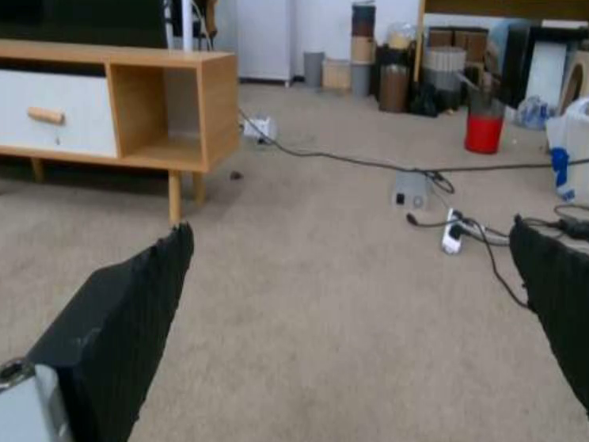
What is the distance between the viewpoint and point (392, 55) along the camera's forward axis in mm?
3160

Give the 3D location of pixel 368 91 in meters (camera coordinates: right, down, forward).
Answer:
(0.696, -0.908, 3.602)

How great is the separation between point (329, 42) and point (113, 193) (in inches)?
123.37

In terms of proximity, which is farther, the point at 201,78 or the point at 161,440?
the point at 201,78

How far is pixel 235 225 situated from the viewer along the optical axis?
130.8 centimetres

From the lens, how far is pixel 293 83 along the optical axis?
417.0 centimetres

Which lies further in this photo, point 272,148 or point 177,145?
point 272,148

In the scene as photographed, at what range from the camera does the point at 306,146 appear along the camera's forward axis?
2156 millimetres

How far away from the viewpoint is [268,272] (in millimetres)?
1064

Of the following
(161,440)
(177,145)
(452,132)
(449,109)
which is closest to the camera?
(161,440)

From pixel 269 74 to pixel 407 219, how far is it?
307.0 centimetres

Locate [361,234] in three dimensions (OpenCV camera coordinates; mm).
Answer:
(220, 32, 1255)

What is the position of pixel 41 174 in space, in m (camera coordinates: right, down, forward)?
(-1.029, -0.140, 1.646)

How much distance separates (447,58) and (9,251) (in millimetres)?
2937

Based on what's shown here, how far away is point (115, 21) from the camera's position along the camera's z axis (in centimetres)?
152.2

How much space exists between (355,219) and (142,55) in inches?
30.99

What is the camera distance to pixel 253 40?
4046 millimetres

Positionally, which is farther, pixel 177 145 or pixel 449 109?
pixel 449 109

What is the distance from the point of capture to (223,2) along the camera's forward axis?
4.100m

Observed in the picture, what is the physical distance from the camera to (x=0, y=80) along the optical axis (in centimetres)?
132.1

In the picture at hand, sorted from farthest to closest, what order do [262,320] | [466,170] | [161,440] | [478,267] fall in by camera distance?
[466,170] → [478,267] → [262,320] → [161,440]

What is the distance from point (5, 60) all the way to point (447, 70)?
2.794m

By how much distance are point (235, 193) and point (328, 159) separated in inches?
22.61
